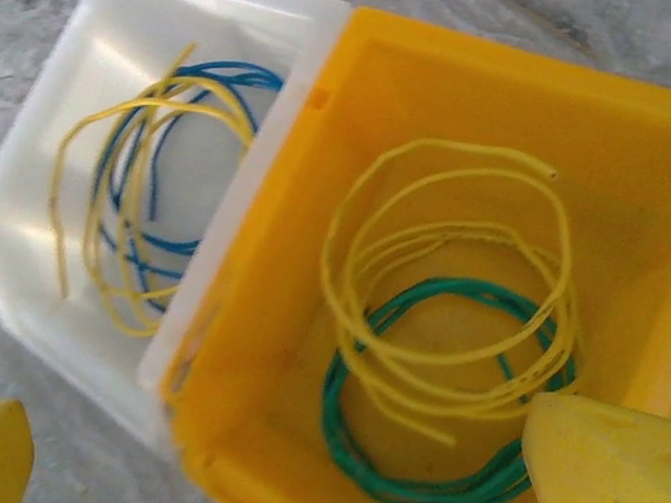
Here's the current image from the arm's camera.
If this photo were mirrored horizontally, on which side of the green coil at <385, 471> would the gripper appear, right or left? Right
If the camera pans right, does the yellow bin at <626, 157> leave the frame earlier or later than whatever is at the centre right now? Later
